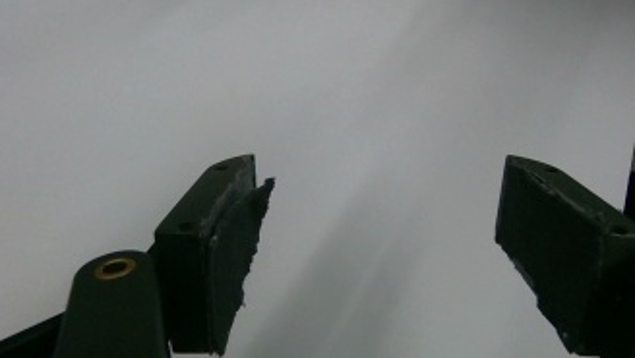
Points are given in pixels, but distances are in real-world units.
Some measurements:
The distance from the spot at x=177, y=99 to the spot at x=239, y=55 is 5cm.
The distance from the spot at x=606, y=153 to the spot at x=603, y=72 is 7cm.
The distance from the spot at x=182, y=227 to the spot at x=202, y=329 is 2cm.
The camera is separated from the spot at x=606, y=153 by 24cm.
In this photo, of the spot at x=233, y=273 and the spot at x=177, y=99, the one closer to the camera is the spot at x=233, y=273.
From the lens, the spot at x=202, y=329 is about 8cm away.
